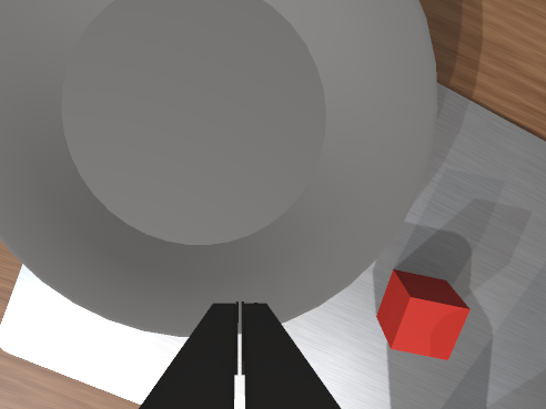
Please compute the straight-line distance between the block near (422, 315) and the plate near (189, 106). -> Approximately 161 mm
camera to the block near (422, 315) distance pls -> Approximately 243 mm
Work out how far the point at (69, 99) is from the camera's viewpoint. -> Approximately 230 mm
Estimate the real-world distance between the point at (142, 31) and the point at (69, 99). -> Approximately 51 mm
